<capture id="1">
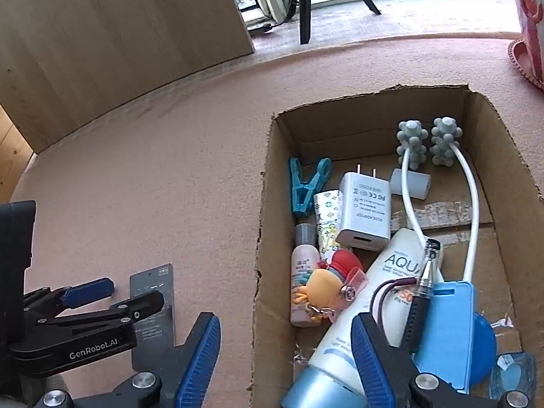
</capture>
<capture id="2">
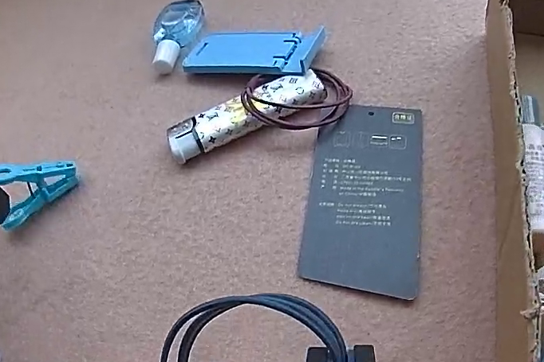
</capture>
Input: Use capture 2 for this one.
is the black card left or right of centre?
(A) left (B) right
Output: (B) right
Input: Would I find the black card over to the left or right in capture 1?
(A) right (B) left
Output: (B) left
